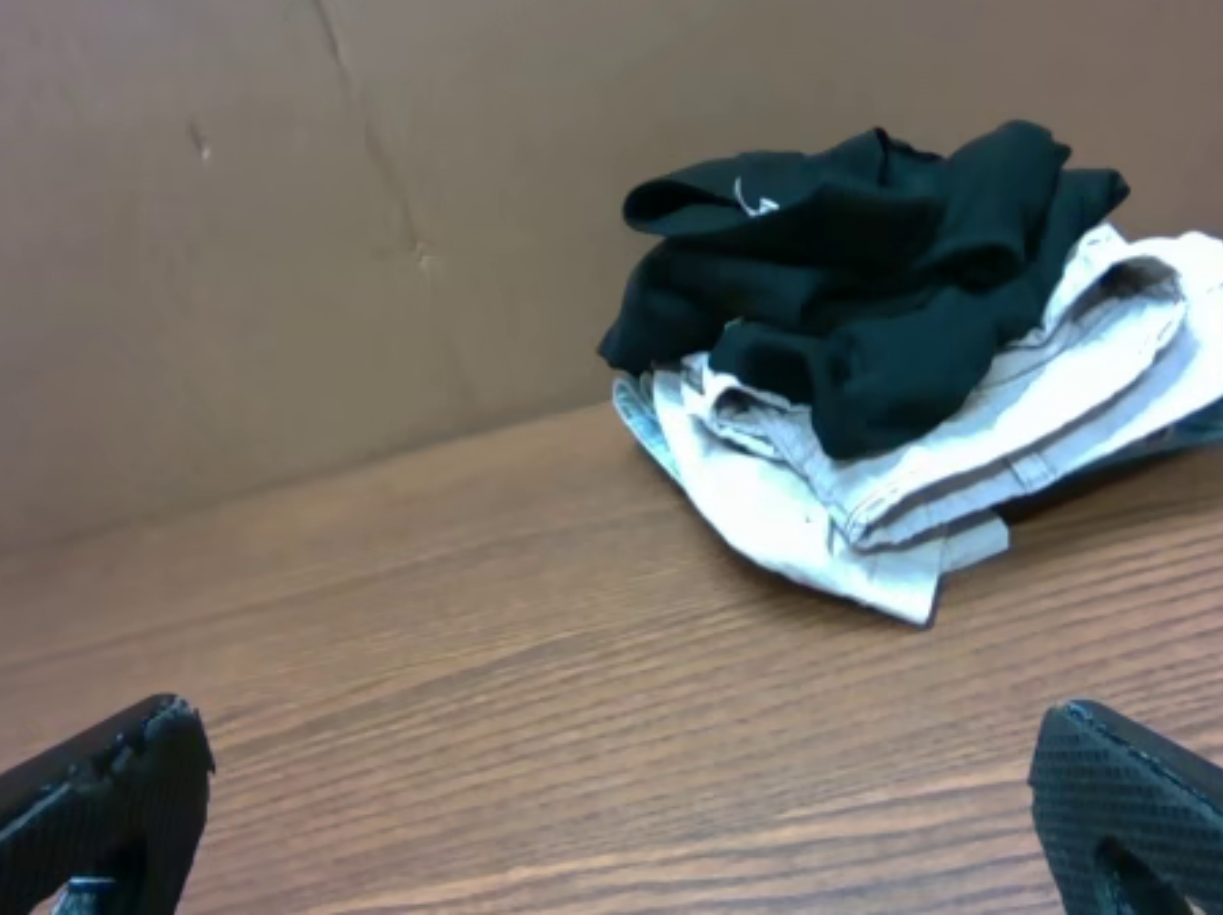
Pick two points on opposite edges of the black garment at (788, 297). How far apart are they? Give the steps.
Actual size: about 20.6 cm
Endpoints: (622, 308), (1054, 282)
Size in the image = sqrt((1054 - 622)^2 + (308 - 282)^2) = 433 px
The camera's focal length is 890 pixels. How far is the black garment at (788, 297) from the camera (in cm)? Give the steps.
Depth = focal length * actual size / size in the image = 890 * 20.6 / 433 = 42.3 cm
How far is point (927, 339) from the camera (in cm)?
36.1
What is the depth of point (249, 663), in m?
0.463
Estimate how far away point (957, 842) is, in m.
0.272
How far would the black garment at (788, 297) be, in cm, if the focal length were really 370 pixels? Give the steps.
Depth = focal length * actual size / size in the image = 370 * 20.6 / 433 = 17.6 cm
